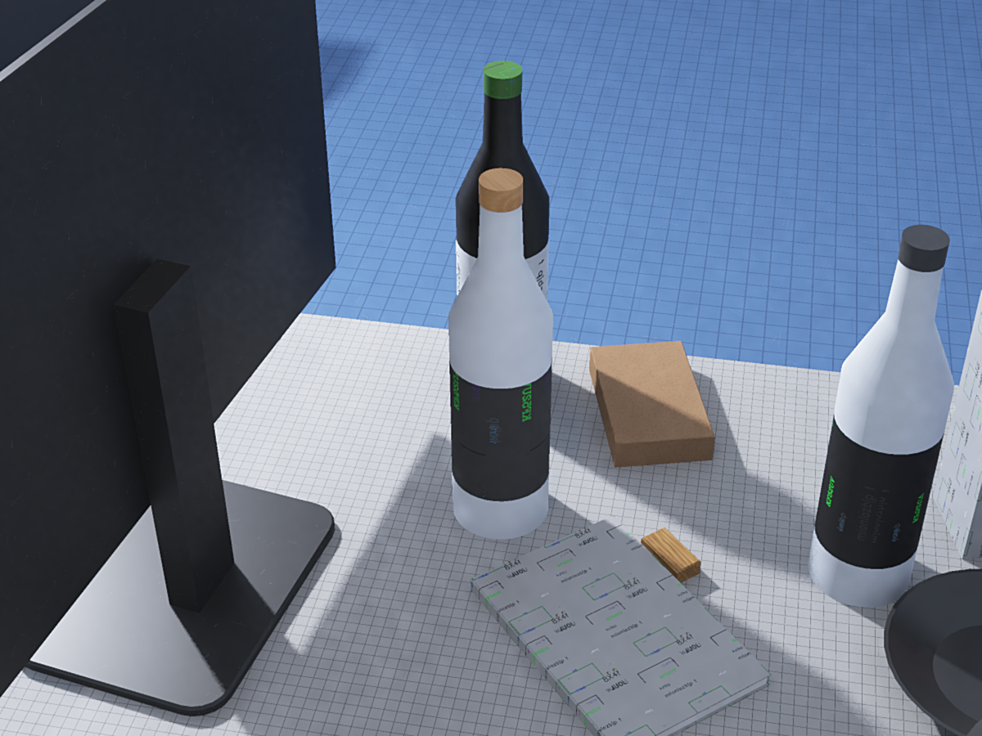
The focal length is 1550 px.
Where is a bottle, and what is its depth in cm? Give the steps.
Location: (500, 375)
Edges: (449, 354), (551, 354)
Apparent size = 551 - 449 = 102 px
Actual size: about 7.4 cm
Depth = focal length * actual size / apparent size = 1550 * 7.4 / 102 = 112.5 cm
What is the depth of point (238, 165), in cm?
109.7
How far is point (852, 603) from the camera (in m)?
1.14
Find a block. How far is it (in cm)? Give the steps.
Location: (672, 554)
Edges: (651, 533), (694, 576)
Apparent size = sqrt((694 - 651)^2 + (576 - 533)^2) = 61 px
Actual size: about 4.7 cm
Depth = focal length * actual size / apparent size = 1550 * 4.7 / 61 = 119.4 cm
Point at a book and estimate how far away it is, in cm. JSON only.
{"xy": [619, 634], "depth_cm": 110.8}
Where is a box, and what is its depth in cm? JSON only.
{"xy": [650, 404], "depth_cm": 129.0}
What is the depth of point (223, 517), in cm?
113.3
